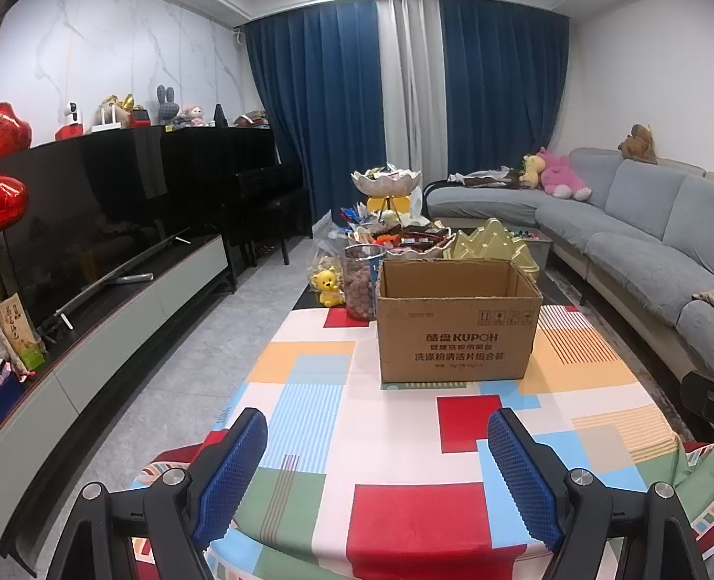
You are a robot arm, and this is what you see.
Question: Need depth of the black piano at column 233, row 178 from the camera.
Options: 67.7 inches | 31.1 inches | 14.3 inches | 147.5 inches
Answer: 67.7 inches

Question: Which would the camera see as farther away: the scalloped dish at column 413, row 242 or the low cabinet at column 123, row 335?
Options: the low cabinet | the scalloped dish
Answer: the low cabinet

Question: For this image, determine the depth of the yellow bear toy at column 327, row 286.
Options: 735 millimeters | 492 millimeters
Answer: 735 millimeters

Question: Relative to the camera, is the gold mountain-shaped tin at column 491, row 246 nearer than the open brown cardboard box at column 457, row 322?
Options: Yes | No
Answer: No

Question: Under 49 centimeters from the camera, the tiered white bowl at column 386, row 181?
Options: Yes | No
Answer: No

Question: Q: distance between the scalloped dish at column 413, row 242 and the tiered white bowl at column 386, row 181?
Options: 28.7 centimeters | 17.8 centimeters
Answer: 17.8 centimeters

